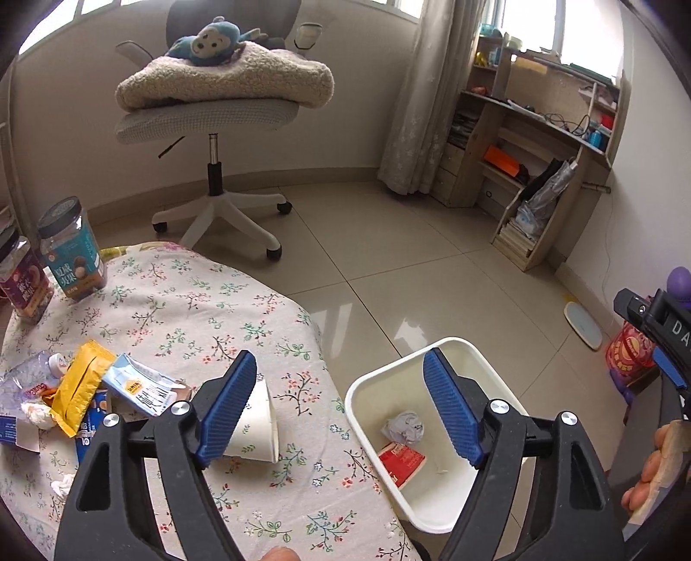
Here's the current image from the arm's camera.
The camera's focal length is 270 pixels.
Q1. Is the red noodle cup at pixel x=402, y=464 at less than 0.55 m from the camera?
A1. Yep.

Q2. Distance from camera to the floral tablecloth at pixel x=186, y=311 minus distance to the small carton at pixel x=143, y=391: what is it (m)? Round it. Tell me briefly.
A2. by 0.12 m

Q3. Find the difference in distance from the camera, the swivel chair at pixel x=212, y=117 versus the paper cup at pixel x=255, y=432. Give it in m. Round it. Tell me briefly.
A3. 0.25 m behind.

Q4. Estimate the camera's range to the crumpled paper ball at pixel x=404, y=425. Give it in m. Round it. Tell me briefly.
A4. Around 0.44 m.

Q5. Of the two, pixel x=463, y=353 and pixel x=362, y=447, which is closest to the camera? Answer in a sentence.
A5. Pixel x=362, y=447 is closest.

Q6. Need depth of the white bin at pixel x=359, y=393 from the camera. Give it in m. Round it. Tell me briefly.
A6. Somewhere near 0.31 m.

Q7. Pixel x=225, y=258 is how far from the camera (m)? Round it. Tell me briefly.
A7. 0.82 m from the camera.

